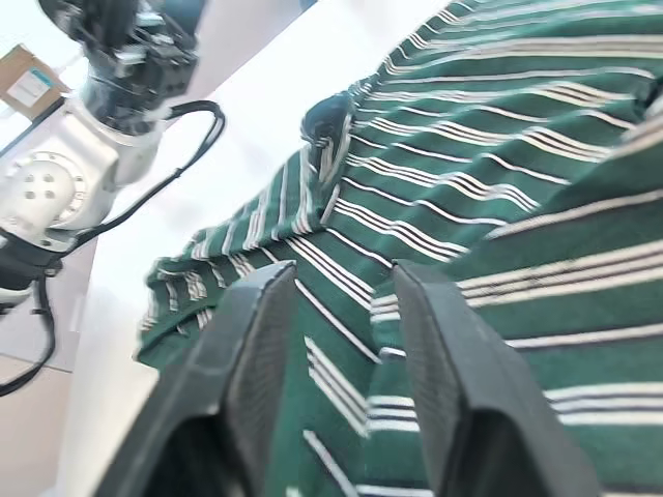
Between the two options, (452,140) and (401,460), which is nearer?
(401,460)

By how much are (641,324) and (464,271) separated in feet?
0.178

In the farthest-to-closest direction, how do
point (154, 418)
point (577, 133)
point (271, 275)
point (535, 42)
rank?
1. point (535, 42)
2. point (577, 133)
3. point (271, 275)
4. point (154, 418)

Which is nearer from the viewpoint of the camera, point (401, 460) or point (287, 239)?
point (401, 460)

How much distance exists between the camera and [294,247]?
0.205m

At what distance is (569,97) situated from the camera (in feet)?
0.509

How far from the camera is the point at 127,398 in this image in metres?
0.207

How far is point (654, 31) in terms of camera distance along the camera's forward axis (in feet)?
0.487

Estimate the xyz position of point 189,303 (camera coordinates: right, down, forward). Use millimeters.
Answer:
(-104, 30, 223)

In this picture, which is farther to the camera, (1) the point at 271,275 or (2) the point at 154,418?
(1) the point at 271,275

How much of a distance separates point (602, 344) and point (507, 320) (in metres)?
0.025

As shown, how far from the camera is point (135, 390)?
0.683ft

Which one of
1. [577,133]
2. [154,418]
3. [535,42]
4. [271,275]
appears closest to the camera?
[154,418]

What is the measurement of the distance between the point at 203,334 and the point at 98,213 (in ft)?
0.882

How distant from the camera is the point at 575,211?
0.116 m

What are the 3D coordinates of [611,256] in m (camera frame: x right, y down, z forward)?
(0.090, -0.002, 0.102)

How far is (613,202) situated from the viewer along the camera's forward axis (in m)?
0.110

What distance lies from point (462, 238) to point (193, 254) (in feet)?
0.676

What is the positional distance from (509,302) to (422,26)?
0.329 metres

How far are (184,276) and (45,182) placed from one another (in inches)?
4.60

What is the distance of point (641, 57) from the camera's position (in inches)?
5.71

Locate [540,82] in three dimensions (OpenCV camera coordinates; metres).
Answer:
(0.113, -0.099, 0.173)

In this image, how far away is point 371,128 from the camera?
24.9cm
